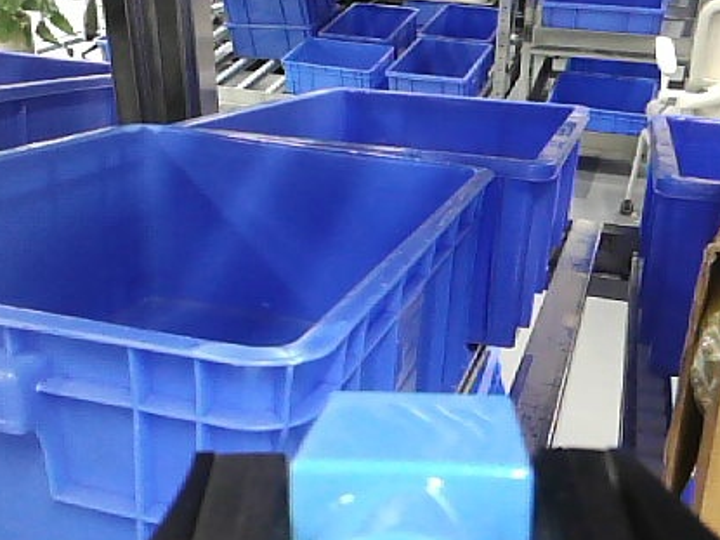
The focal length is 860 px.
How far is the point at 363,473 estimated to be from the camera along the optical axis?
0.339ft

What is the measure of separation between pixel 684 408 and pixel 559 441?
0.235 metres

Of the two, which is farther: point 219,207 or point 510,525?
point 219,207

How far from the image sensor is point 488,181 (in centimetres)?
63.9

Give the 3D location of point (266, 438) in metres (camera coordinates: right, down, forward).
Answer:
(-0.035, 0.063, 0.323)

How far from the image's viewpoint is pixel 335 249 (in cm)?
72.3

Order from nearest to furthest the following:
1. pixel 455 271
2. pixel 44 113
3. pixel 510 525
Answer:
pixel 510 525, pixel 455 271, pixel 44 113

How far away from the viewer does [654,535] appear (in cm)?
9.2

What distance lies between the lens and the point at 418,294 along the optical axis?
470 millimetres

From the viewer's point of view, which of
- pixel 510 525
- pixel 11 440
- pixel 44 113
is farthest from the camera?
pixel 44 113

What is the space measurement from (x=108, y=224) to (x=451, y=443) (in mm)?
643

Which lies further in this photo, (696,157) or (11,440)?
(696,157)

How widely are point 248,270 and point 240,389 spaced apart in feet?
1.456

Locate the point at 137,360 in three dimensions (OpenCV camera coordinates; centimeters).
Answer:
(-8.1, 3.3, 31.9)

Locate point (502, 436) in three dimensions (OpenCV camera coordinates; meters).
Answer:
(0.019, 0.022, 0.112)

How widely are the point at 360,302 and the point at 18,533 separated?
0.568 ft

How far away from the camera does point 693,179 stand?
660 mm

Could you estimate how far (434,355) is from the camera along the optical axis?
0.568 metres

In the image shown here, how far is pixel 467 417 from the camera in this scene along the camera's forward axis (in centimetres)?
11.9

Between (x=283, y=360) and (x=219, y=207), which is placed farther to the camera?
(x=219, y=207)

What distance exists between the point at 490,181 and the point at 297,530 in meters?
0.555

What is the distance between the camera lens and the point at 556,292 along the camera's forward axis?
0.816 meters

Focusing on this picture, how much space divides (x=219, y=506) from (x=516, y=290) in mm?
638
